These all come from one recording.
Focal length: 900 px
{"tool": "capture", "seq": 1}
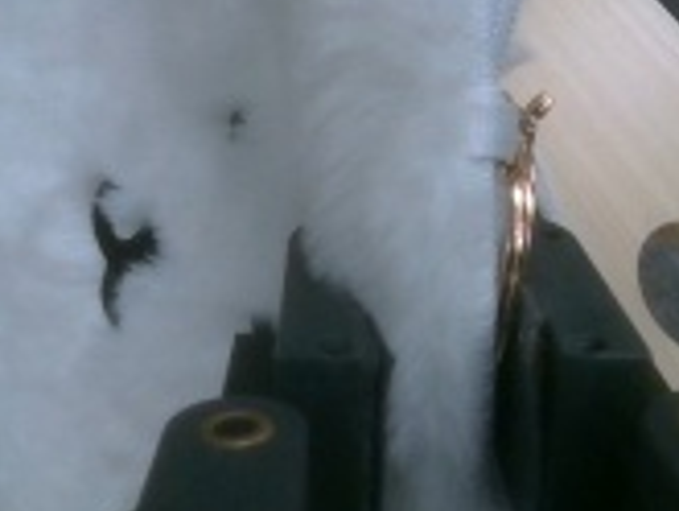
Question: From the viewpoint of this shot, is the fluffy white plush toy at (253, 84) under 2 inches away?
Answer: No.

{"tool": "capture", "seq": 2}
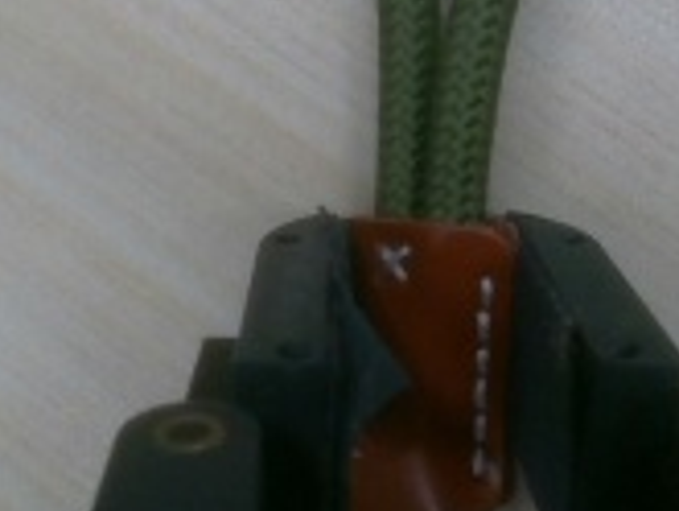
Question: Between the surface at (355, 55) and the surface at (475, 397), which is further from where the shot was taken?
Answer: The surface at (355, 55).

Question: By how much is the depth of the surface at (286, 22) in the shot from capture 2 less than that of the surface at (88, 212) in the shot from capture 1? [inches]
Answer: 1 inch.

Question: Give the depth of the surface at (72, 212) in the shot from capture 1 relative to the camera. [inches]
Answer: 5 inches.

